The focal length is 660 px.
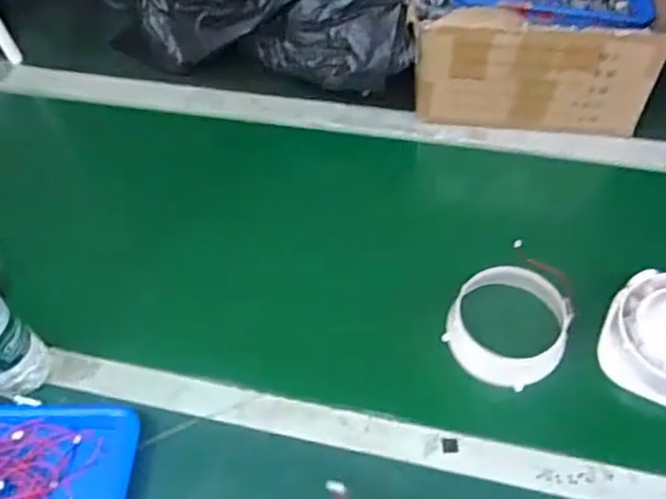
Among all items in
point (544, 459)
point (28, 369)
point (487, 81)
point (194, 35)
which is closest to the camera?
point (544, 459)

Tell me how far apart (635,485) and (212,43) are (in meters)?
0.746

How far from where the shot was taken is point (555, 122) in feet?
2.827

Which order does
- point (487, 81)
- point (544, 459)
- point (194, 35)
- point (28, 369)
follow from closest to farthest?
1. point (544, 459)
2. point (28, 369)
3. point (487, 81)
4. point (194, 35)

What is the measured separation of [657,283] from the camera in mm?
711

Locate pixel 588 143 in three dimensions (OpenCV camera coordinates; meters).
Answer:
(0.334, -0.139, 0.858)

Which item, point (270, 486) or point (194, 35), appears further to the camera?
point (194, 35)

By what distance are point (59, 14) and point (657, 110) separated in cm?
94.8

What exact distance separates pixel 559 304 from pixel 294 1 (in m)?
0.494

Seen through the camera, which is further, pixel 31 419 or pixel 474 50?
pixel 474 50

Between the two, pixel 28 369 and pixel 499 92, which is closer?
pixel 28 369

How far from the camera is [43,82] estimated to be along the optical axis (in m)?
1.048

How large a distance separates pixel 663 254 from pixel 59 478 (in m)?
0.888

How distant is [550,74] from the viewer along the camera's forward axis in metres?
0.806

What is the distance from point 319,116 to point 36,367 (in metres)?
0.495

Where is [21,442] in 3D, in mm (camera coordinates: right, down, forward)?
(-324, 201, 682)

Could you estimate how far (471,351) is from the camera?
0.716 m

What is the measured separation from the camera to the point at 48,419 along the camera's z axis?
2.286ft

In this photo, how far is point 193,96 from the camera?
3.202 feet

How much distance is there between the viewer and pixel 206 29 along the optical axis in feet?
2.977

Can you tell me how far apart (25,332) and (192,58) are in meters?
0.461

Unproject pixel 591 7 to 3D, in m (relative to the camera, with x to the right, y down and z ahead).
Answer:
(0.333, -0.313, 0.843)

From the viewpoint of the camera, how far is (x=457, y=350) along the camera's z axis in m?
0.722
